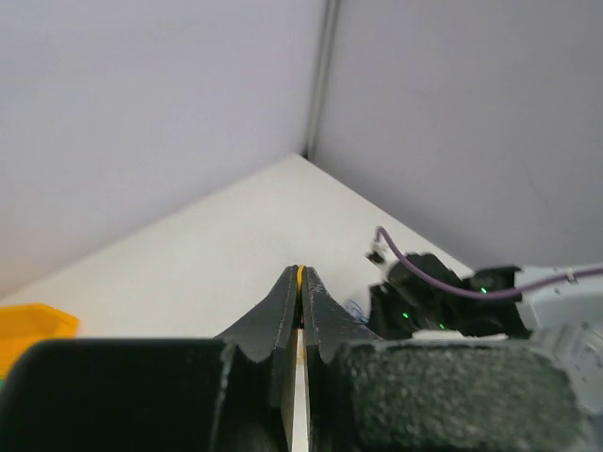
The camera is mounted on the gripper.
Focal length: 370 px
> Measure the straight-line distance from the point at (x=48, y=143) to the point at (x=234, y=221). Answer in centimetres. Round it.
Somewhere around 40 centimetres.
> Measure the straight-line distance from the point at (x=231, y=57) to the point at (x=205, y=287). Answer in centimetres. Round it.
Somewhere around 46 centimetres.
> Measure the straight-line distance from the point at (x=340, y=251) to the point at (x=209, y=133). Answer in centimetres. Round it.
Somewhere around 39 centimetres.
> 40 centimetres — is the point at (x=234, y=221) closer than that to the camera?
No.
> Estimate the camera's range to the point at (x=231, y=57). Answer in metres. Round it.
About 0.73 metres.
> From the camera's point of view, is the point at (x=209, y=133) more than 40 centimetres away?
Yes.
